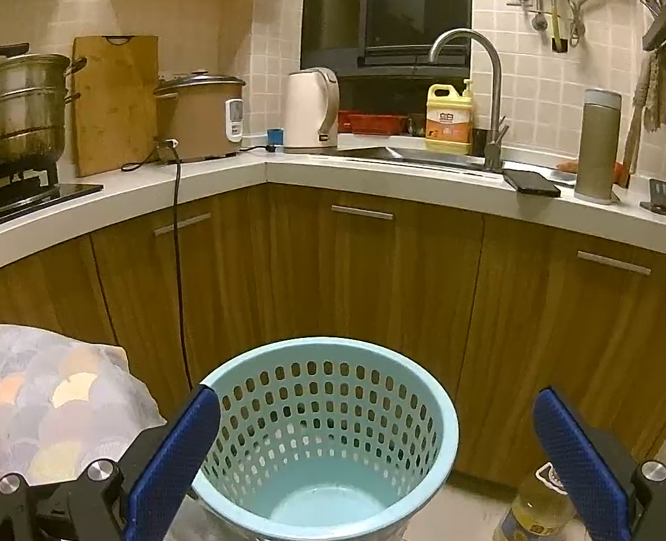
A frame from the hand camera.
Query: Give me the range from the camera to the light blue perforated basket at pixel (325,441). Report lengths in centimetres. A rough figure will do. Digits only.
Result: 50
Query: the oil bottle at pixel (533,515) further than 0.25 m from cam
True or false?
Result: true
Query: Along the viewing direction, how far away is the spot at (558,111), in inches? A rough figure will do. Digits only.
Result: 37
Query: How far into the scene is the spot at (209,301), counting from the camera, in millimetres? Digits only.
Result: 839
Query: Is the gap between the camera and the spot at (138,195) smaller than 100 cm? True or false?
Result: true
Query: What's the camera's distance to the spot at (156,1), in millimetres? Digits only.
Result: 985
